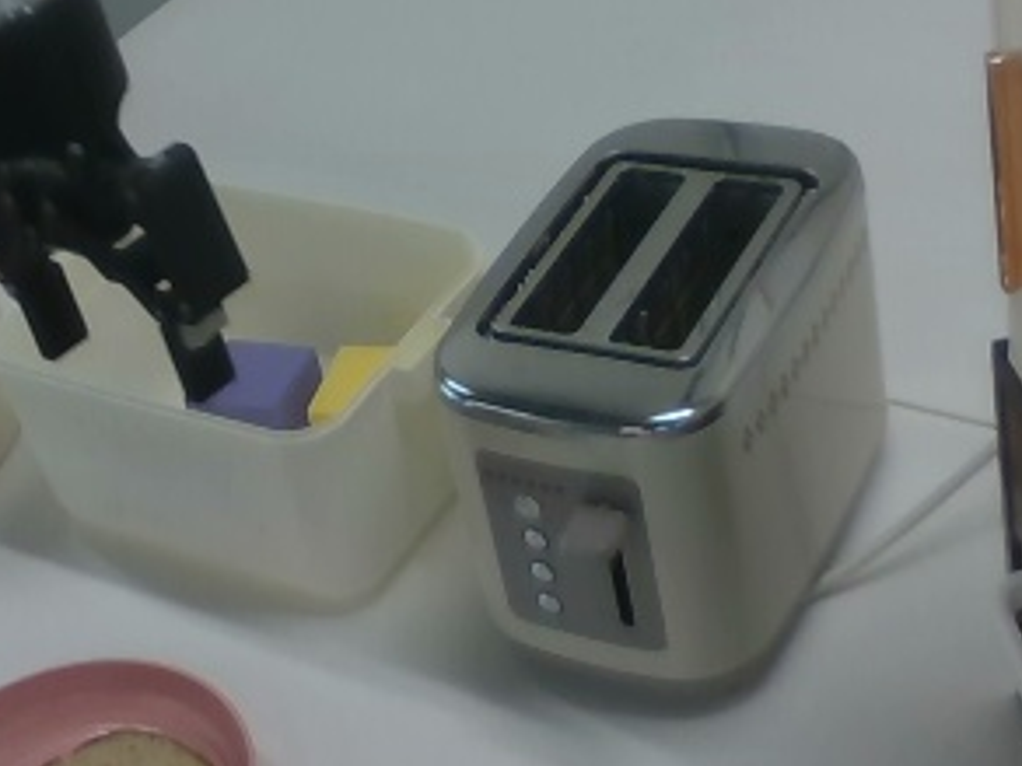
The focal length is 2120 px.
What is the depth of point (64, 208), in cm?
77.4
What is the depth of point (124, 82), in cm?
77.3
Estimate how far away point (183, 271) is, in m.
0.750
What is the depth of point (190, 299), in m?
0.755
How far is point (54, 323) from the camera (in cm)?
86.0
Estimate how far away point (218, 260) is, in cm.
76.7
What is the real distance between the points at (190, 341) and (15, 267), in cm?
9.3
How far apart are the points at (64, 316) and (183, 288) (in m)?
0.122
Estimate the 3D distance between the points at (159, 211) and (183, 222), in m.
0.014
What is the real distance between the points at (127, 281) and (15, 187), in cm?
5.9
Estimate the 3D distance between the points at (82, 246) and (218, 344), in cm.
6.2
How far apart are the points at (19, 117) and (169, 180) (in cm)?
5.7
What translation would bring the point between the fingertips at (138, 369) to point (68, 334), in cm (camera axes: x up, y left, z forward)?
1.3, 3.1, 2.9
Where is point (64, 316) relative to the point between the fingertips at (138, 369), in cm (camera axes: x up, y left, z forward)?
2.0, 3.2, 2.6
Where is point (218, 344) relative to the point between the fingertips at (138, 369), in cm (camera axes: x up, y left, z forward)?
1.2, -3.4, -4.9
